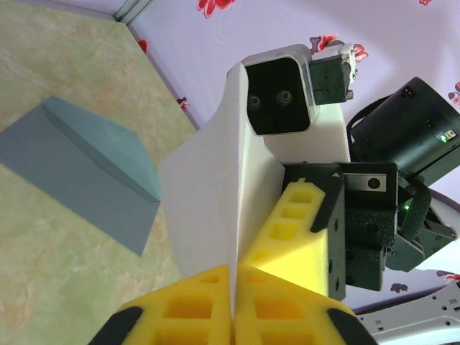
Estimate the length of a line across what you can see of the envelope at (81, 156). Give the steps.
Real size: about 22.1 cm
Endpoints: (22, 117), (158, 208)
Apparent size = sqrt((158 - 22)^2 + (208 - 117)^2) = 164 px
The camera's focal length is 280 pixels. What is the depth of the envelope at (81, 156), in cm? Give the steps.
Depth = focal length * real size / apparent size = 280 * 22.1 / 164 = 37.7 cm
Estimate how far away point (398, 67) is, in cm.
59.1
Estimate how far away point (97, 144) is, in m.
0.411
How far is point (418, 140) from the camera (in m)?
0.186
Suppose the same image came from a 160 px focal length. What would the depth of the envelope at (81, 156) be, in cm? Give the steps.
Depth = focal length * real size / apparent size = 160 * 22.1 / 164 = 21.6 cm
